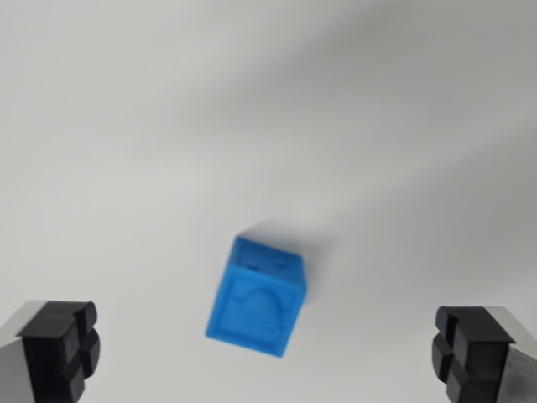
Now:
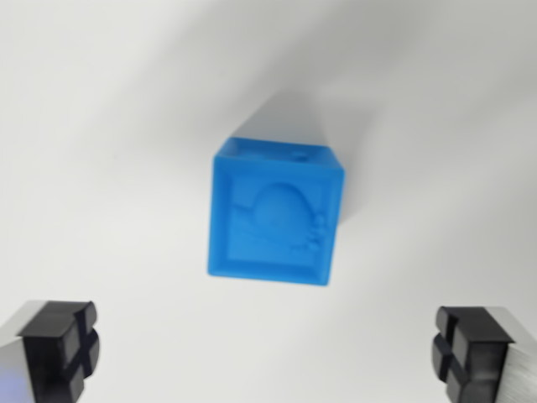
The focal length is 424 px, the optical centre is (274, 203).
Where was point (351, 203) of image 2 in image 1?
[309, 295]
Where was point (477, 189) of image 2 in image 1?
[394, 303]
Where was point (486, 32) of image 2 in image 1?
[416, 207]
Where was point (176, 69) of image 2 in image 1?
[210, 186]
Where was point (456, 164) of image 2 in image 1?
[384, 284]
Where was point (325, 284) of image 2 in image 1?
[280, 356]
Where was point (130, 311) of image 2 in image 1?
[135, 339]
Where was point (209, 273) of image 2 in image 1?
[206, 335]
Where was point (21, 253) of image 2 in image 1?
[67, 284]
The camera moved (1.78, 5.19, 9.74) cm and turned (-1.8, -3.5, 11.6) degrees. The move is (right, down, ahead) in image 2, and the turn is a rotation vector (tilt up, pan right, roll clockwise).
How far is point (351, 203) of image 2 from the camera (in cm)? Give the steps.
Same point in image 1: (309, 295)
Lens distortion: small
With the camera's turn undone = (309, 295) rotated by (1.8, 3.5, -11.6) degrees = (351, 270)
Shift in y = 270 - 203 = 67 px
Pixels from centre = 270 - 203 = 67 px
Depth = (focal length × move down - pixels from centre × move ahead) / shift = (424 × 5.19 - 67 × 9.74) / 67 = (2200.56 - 652.58) / 67 = 1547.98 / 67 = 23.1 cm
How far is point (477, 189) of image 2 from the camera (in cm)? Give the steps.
Same point in image 1: (394, 303)
Lens distortion: small
With the camera's turn undone = (394, 303) rotated by (1.8, 3.5, -11.6) degrees = (438, 262)
Shift in y = 262 - 189 = 73 px
Pixels from centre = 262 - 203 = 59 px
Depth = (focal length × move down - pixels from centre × move ahead) / shift = (424 × 5.19 - 59 × 9.74) / 73 = (2200.56 - 574.66) / 73 = 1625.9 / 73 = 22.3 cm
